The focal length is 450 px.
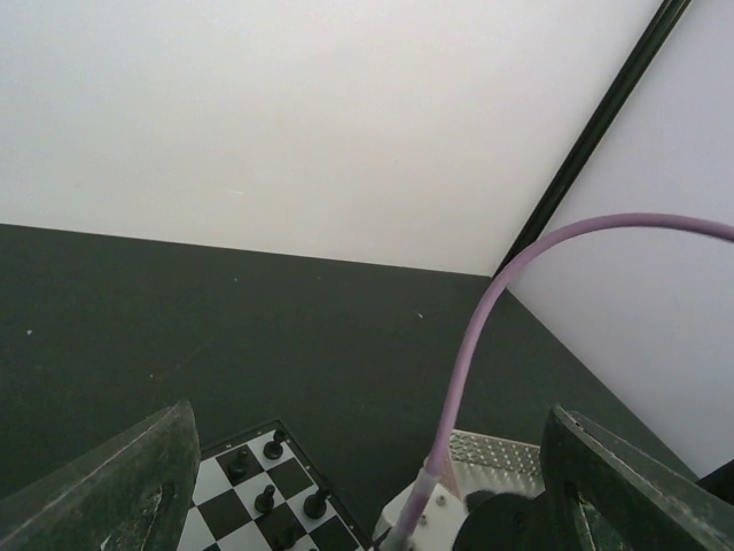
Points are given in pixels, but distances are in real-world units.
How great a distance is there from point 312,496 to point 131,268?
37.2 centimetres

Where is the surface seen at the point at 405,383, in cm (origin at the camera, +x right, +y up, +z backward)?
(4.7, -13.5, -57.9)

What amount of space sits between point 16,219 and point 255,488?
475 mm

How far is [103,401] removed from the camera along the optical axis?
39.9 cm

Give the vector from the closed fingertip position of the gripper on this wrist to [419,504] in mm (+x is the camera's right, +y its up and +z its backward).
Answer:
(24, -76, -121)

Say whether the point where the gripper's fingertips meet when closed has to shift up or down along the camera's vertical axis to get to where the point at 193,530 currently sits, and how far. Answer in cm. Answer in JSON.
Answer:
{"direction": "down", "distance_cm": 15.1}

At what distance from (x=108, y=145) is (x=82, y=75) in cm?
8.3

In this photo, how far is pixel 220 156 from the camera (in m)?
0.624

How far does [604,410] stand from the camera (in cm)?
71.2

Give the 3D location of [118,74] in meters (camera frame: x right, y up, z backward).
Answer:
(-0.291, 0.238, -0.518)

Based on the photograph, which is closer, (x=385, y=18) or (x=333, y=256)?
(x=385, y=18)

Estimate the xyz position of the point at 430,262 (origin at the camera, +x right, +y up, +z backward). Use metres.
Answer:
(0.127, 0.034, -0.923)

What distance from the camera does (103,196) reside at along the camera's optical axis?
59.2cm

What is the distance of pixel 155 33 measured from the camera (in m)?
0.509

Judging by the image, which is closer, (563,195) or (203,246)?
(203,246)

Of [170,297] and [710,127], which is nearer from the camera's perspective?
[170,297]

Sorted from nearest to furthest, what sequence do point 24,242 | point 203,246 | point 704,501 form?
1. point 704,501
2. point 24,242
3. point 203,246

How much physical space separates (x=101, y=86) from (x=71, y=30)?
5.9 cm

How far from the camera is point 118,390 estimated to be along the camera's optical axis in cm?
41.3

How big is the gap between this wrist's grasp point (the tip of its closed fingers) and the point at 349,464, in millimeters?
380

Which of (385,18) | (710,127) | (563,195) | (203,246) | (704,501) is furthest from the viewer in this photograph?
(563,195)

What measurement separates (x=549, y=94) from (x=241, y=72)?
1.752 feet

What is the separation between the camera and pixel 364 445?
0.470 metres

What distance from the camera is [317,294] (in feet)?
2.212

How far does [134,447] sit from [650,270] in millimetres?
876

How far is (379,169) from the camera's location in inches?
29.13

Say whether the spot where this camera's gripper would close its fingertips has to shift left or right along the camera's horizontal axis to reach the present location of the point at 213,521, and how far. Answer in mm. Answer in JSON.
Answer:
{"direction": "left", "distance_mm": 117}
